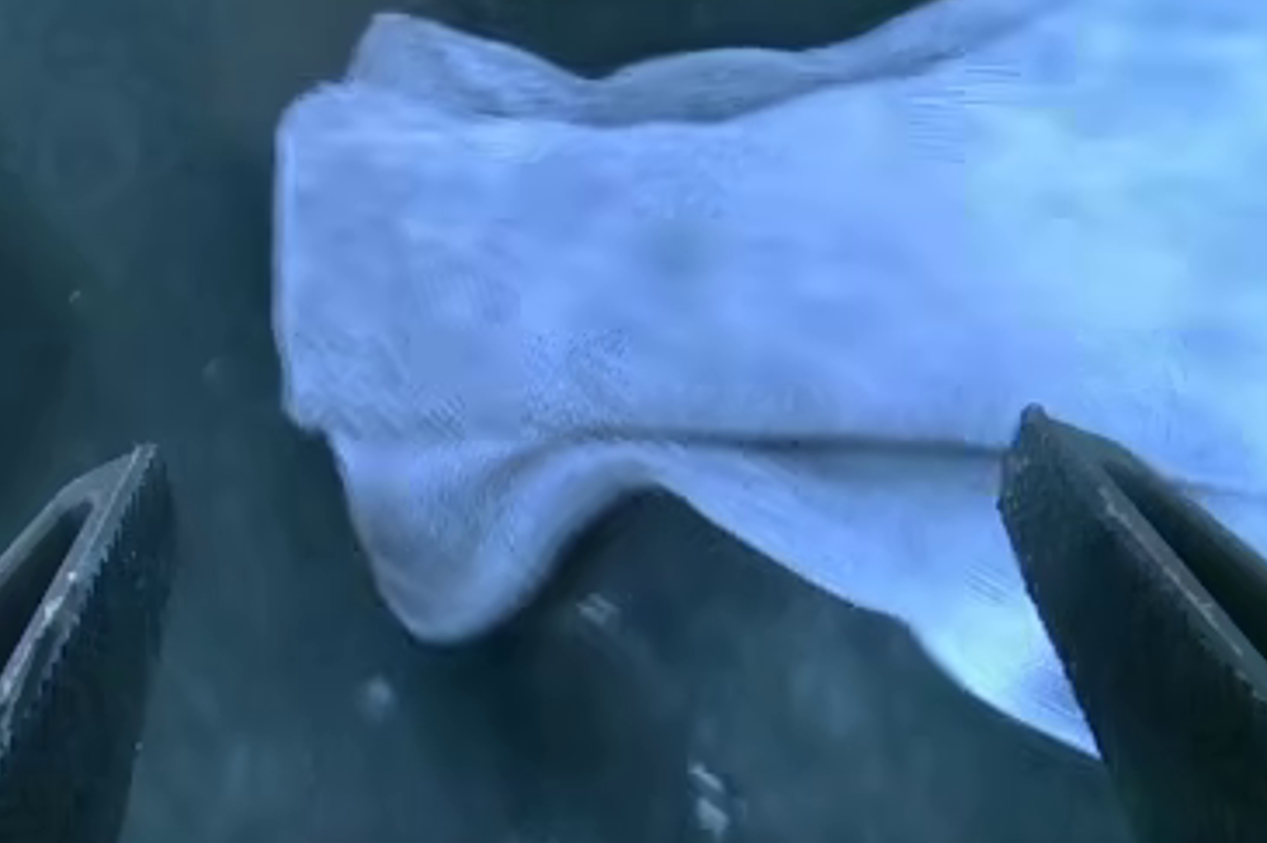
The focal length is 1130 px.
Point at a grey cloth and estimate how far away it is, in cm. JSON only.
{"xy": [716, 279], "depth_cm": 14.3}
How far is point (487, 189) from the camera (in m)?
0.143
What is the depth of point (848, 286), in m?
0.144
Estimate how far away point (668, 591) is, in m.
0.183
